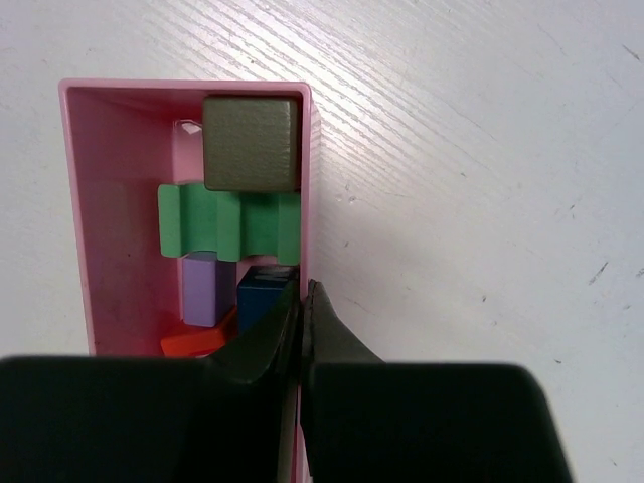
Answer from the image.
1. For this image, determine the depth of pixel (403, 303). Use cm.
21.1
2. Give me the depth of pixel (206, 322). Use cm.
16.8
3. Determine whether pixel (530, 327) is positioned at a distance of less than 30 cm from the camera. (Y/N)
Y
